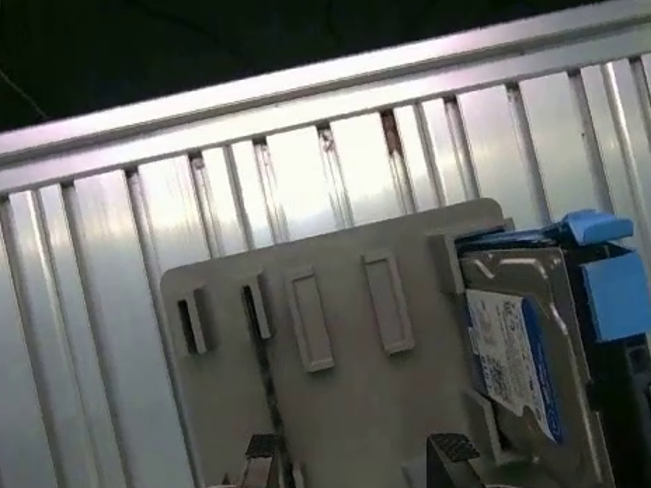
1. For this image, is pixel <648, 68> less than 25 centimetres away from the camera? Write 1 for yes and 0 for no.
0
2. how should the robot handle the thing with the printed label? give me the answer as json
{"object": "labelled metal drive in a caddy", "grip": "hold it gently by the blue plastic end or the edges", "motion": "slide it straight out of the slot slowly", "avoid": "dropping it, knocking it or squeezing it hard"}
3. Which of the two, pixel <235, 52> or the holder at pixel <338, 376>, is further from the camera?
My answer is pixel <235, 52>.
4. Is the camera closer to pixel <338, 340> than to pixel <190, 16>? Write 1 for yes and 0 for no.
1
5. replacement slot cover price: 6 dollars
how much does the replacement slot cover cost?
6 dollars
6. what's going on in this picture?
a gripper is over a grey plastic rack with upright slots, with a labelled metal drive in a caddy at one end and a ridged metal surface behind it.
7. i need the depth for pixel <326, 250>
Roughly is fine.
Its depth is about 33 centimetres.
